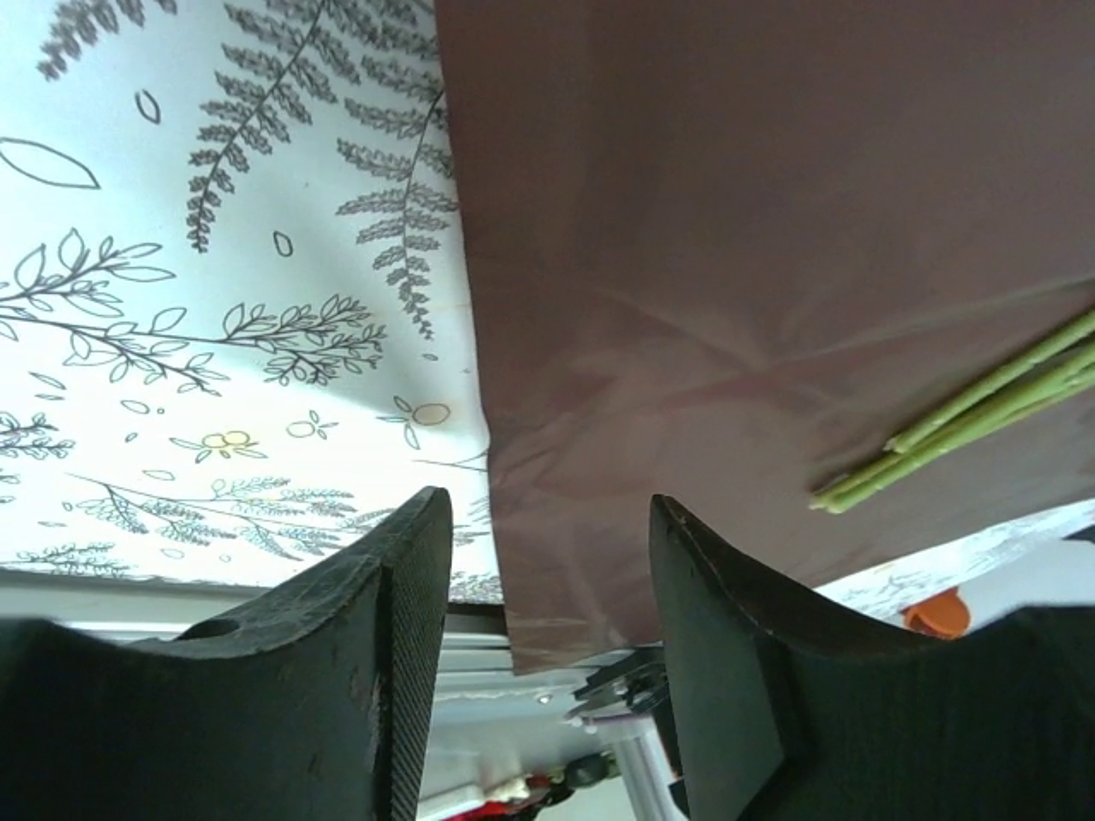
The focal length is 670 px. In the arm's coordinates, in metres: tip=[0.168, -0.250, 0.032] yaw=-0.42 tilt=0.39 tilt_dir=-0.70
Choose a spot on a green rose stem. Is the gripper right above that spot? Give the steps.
Green rose stem: pixel (1082, 325)
Going straight down, the gripper lands at: (516, 425)
Error right in the image ≈ 0.182 m
Error up in the image ≈ -0.025 m (measured in the arm's xy plane; from this camera angle, the point appears above the landing spot)
Image right, in the arm's axes = (cos(yaw), sin(yaw)) = (cos(-0.42), sin(-0.42)) = (0.913, -0.408)
Image up, in the arm's axes = (-sin(yaw), cos(yaw)) = (0.408, 0.913)
Move = error right * image right + error up * image up = 0.182 * (0.913, -0.408) + (-0.025) * (0.408, 0.913) = (0.156, -0.097) m
New position = tip + move = (0.168, -0.250) + (0.156, -0.097) = (0.324, -0.347) m
Length of the move = sqrt(0.156^2 + (-0.097)^2) = 0.184 m
Lined up (within 0.02 m)? 0.184 >= 0.02, so no
